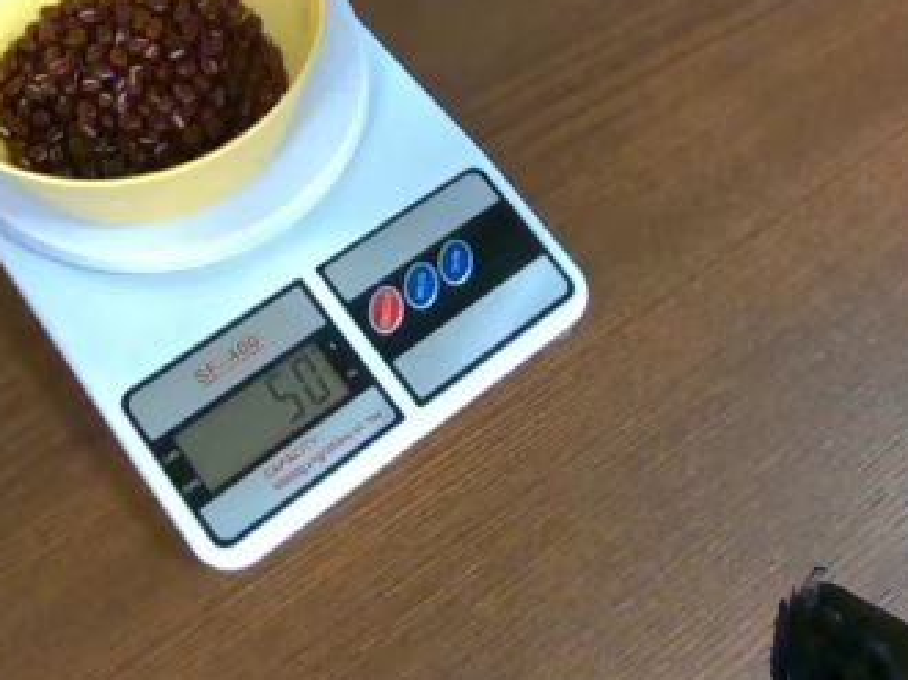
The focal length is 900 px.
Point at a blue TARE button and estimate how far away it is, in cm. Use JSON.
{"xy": [458, 251], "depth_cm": 29.8}
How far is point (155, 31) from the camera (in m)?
0.287
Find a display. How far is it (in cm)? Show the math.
Position in the image: (298, 389)
Edges: (193, 464), (332, 365)
Apparent size = √((332 - 193)² + (464 - 365)²) = 171 px
Physical size ≈ 5.2 cm
Distance from the camera = focal length × physical size / apparent size = 900 × 5.2 / 171 = 27.4 cm
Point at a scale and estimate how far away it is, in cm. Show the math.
Position in the image: (279, 328)
Edges: (76, 370), (441, 114)
Apparent size = √((441 - 76)² + (370 - 114)²) = 446 px
Physical size ≈ 14.9 cm
Distance from the camera = focal length × physical size / apparent size = 900 × 14.9 / 446 = 30.1 cm
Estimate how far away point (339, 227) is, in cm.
29.5
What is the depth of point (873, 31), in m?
0.372
